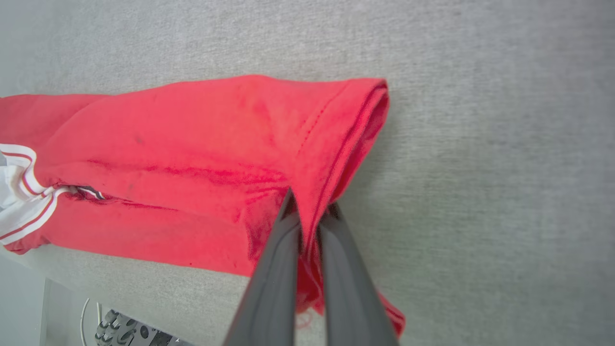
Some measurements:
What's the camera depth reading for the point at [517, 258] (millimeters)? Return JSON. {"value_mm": 106}
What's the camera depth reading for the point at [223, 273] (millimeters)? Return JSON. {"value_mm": 163}
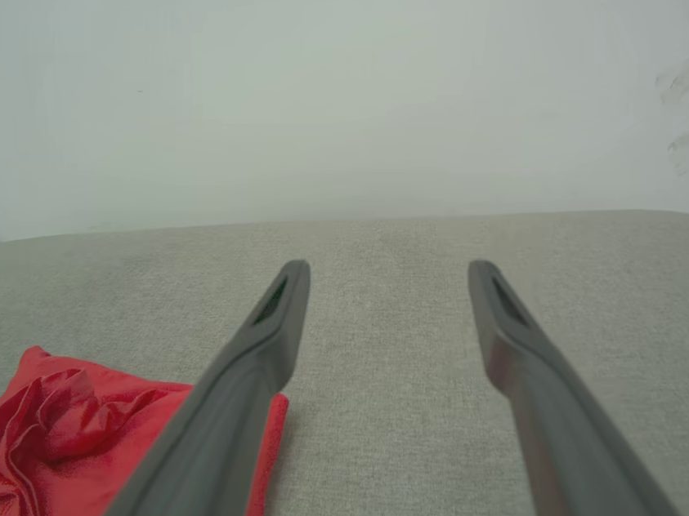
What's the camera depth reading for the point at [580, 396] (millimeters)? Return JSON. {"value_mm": 64}
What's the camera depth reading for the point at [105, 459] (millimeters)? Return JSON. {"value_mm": 256}
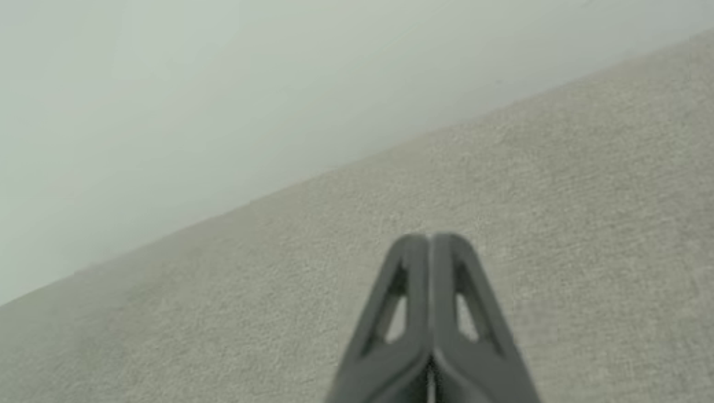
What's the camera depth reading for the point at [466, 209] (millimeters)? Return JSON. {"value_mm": 380}
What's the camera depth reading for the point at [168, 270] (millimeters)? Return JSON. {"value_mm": 541}
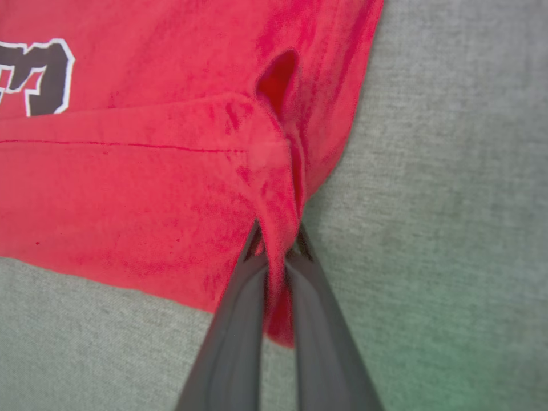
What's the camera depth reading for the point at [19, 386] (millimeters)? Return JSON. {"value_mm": 147}
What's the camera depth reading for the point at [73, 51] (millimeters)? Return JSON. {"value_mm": 130}
